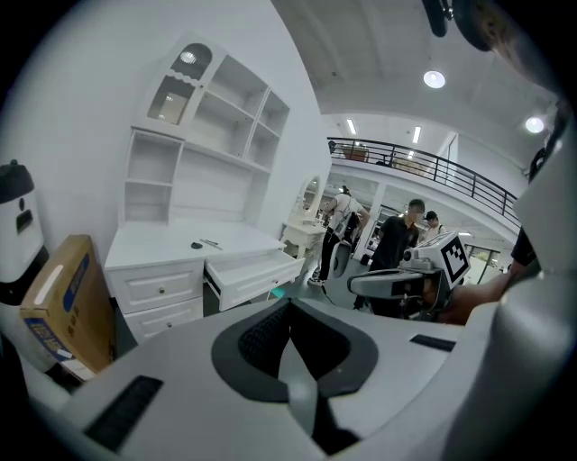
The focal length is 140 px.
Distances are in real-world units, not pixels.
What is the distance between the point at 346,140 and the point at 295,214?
3943 millimetres

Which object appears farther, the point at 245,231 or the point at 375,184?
the point at 375,184

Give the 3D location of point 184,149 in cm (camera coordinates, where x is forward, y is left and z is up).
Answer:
(72.5, 71.3, 57.7)

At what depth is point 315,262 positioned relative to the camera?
258.4 centimetres

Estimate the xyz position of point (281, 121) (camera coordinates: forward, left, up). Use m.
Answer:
(1.010, 0.050, 0.984)

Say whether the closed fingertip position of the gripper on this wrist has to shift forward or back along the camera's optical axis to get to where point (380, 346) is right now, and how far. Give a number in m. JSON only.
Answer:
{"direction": "back", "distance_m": 0.067}

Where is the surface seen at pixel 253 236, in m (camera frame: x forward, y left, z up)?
(1.013, 0.254, -0.033)

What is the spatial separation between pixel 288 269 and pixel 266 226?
3.153 ft

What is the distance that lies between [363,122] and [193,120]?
5.948 m

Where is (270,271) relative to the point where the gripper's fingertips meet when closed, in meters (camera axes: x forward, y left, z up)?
(0.549, 0.090, -0.143)

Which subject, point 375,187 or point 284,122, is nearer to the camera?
point 284,122

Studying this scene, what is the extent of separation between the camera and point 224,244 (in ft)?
2.377

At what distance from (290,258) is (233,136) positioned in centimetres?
107.7

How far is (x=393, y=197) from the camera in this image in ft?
13.055

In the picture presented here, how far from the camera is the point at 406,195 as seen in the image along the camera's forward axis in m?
3.366

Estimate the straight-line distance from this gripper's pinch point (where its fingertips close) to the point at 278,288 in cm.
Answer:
163.4

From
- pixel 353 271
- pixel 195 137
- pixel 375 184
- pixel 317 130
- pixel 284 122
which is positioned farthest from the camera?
pixel 375 184

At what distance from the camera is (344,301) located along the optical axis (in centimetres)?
181.1

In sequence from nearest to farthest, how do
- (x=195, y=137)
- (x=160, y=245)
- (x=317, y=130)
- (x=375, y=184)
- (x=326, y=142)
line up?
(x=160, y=245), (x=195, y=137), (x=317, y=130), (x=326, y=142), (x=375, y=184)

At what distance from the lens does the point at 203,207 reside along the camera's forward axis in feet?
3.283

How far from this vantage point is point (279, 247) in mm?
963

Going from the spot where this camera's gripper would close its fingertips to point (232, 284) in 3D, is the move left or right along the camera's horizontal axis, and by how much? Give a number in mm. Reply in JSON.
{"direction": "left", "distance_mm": 219}

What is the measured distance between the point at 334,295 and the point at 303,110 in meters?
2.591

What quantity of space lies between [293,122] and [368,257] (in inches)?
142.35

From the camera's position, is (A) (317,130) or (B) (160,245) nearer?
(B) (160,245)

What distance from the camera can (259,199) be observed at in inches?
47.22

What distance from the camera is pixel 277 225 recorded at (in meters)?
1.849
